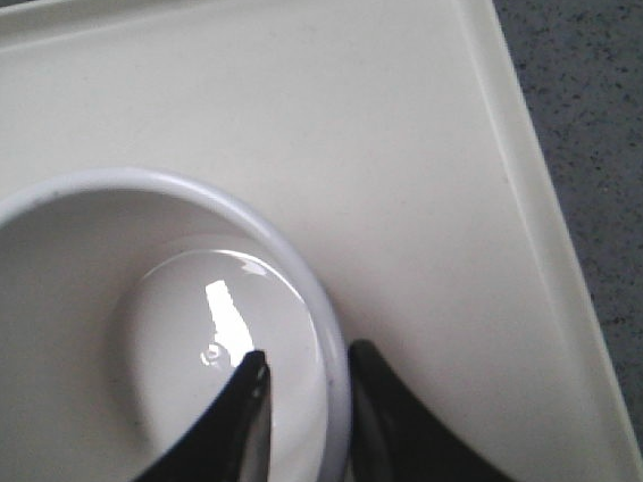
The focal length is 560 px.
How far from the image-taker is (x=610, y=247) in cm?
21.6

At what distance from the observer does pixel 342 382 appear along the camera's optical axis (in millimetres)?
102

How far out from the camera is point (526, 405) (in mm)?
203

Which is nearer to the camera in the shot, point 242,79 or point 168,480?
point 168,480

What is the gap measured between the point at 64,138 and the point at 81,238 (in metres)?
0.086

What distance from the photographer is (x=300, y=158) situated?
21.4 cm

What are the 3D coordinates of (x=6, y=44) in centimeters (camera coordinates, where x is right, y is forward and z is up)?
(-12.2, 21.4, 7.6)

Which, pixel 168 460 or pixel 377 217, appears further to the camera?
pixel 377 217

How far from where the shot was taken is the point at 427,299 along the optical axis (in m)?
0.207

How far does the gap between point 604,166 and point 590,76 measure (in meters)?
0.037

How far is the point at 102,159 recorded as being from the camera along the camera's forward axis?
21.1 centimetres

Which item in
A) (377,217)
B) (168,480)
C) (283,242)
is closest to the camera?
(168,480)

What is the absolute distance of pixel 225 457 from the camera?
0.075m

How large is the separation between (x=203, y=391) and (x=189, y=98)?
110mm

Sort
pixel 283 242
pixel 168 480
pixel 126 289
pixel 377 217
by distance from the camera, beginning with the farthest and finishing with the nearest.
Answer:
pixel 377 217 → pixel 126 289 → pixel 283 242 → pixel 168 480

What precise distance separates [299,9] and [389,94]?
0.164ft

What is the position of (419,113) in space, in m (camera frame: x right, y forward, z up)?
(0.038, 0.218, 0.050)

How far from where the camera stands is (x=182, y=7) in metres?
0.219

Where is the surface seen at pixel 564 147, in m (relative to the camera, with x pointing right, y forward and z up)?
(0.094, 0.221, 0.036)

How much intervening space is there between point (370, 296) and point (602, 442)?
0.094 m

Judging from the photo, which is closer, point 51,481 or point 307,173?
point 51,481

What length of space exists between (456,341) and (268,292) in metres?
0.070

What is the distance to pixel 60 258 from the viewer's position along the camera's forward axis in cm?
14.6
